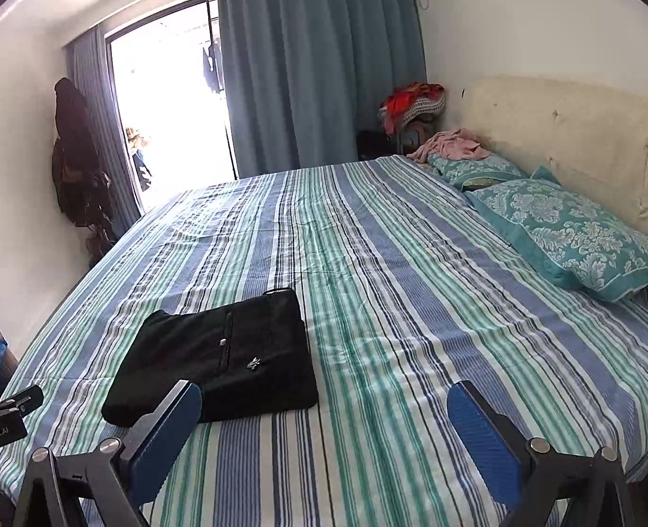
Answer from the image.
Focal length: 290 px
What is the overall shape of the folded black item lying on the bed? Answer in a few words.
Roughly rectangular

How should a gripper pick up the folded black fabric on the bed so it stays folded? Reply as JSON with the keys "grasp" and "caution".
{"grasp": "pinch all the layers together at a folded edge", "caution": "lift slowly and keep it level so it does not unfold"}

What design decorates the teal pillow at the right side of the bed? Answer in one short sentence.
It has a pale floral design.

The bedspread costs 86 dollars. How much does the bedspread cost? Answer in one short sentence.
The bedspread costs 86 dollars.

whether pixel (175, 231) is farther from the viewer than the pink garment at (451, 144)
No

